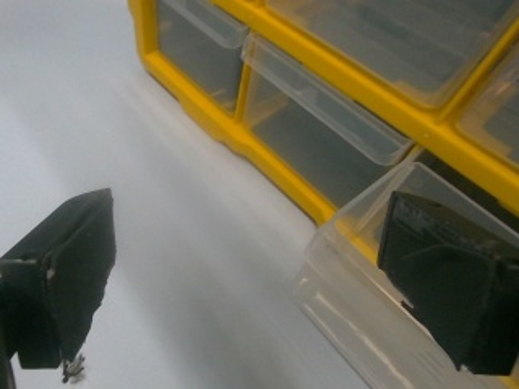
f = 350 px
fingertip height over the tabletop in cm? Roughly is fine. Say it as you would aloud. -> Thirteen centimetres.
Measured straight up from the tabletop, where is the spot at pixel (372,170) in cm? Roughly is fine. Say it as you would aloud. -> Eight centimetres.
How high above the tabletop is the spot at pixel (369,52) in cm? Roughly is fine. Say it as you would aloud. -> Thirteen centimetres.
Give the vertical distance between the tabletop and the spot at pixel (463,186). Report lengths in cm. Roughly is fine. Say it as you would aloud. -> Ten centimetres.
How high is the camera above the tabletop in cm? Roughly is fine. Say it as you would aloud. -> Twenty-three centimetres.
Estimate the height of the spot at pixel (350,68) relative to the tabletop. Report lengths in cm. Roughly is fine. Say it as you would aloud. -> Twelve centimetres.
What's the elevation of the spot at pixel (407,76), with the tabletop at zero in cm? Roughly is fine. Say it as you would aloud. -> Thirteen centimetres.
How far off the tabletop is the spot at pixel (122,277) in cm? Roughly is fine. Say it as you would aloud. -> Zero centimetres.
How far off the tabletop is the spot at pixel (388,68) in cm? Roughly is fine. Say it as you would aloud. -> Thirteen centimetres.
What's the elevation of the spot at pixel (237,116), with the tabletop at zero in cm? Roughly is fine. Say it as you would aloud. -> Three centimetres.
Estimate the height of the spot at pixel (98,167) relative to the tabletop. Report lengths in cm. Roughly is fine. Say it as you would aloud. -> Zero centimetres.
